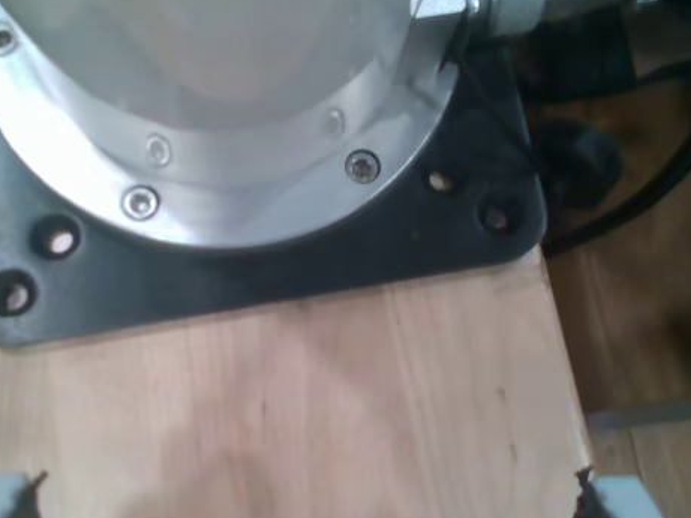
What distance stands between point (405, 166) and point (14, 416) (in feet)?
0.363

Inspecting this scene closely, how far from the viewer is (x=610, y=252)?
1018 mm

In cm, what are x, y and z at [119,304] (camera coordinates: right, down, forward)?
(-5.4, 1.1, 21.9)

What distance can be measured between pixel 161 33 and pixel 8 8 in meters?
0.034

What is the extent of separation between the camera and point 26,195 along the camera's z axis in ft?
0.728

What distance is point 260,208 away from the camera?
21.5 centimetres

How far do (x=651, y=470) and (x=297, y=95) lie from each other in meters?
0.880

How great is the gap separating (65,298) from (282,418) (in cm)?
6.0

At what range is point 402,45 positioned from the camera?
20.4 cm

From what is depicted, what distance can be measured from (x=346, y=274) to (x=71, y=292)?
0.218ft

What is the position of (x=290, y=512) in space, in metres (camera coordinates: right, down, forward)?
(-0.013, 0.060, 0.216)

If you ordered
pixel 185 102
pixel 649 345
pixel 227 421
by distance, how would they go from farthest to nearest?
pixel 649 345
pixel 227 421
pixel 185 102

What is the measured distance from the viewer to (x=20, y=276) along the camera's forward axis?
0.220 m

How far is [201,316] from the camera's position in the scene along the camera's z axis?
22.4 cm

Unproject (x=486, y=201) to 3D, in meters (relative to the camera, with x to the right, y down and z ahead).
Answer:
(0.036, -0.015, 0.231)

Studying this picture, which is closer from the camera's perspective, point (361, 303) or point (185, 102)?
point (185, 102)

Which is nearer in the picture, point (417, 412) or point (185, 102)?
point (185, 102)

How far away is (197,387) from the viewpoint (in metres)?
0.221

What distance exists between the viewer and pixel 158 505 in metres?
0.214

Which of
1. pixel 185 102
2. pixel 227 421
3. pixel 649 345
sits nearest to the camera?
pixel 185 102

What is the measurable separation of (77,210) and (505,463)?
120 millimetres

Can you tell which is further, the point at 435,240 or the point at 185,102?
the point at 435,240

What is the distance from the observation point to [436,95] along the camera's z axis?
22.5cm
